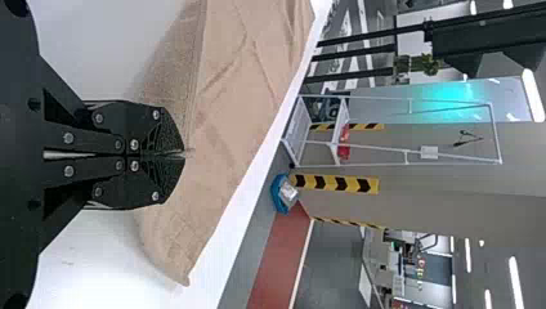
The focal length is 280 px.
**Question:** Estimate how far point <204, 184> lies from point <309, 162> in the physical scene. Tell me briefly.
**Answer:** Around 87.2 inches, point to point.

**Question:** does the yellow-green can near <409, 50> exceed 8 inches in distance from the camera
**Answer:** This image doesn't seem to have a yellow-green can in it.

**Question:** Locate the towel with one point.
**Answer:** <225, 102>

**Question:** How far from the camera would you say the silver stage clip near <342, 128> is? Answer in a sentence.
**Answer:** I don't see the silver stage clip anywhere in the frame.

